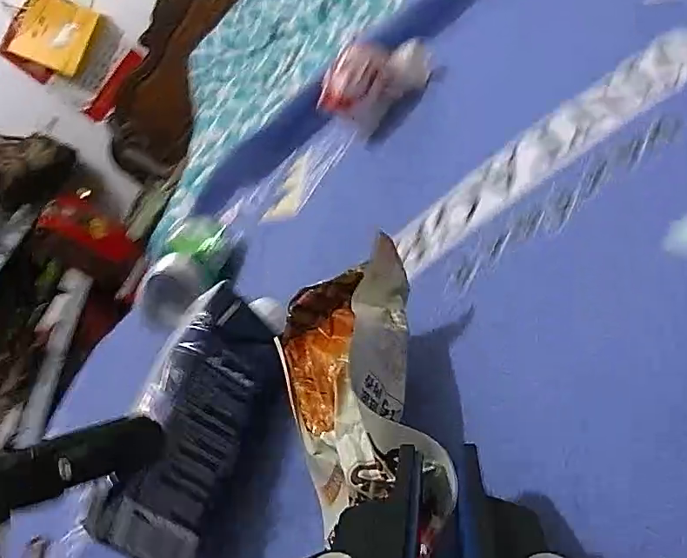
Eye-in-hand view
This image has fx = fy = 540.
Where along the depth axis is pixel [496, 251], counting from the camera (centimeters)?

18.4

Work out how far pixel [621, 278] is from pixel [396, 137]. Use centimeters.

22.4

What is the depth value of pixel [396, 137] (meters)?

0.336

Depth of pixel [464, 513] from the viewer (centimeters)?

8.9

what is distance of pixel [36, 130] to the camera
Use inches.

85.2

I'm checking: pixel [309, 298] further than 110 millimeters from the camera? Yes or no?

Yes

